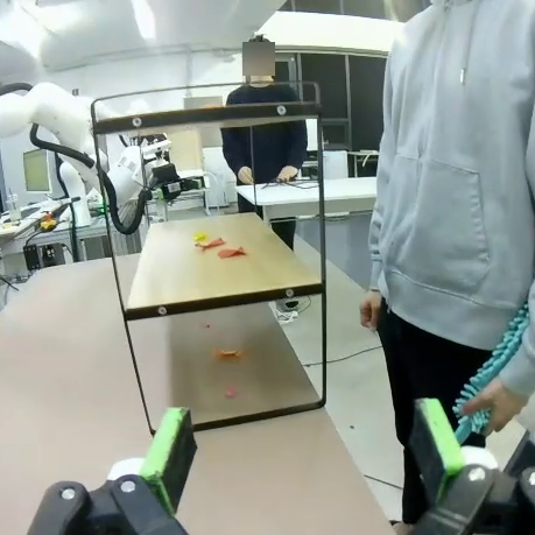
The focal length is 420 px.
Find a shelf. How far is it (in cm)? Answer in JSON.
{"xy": [213, 276], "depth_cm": 47.4}
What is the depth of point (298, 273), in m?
0.47
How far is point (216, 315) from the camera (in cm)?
75.7
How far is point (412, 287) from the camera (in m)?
0.67
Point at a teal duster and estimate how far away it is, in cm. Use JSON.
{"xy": [494, 371], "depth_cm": 57.2}
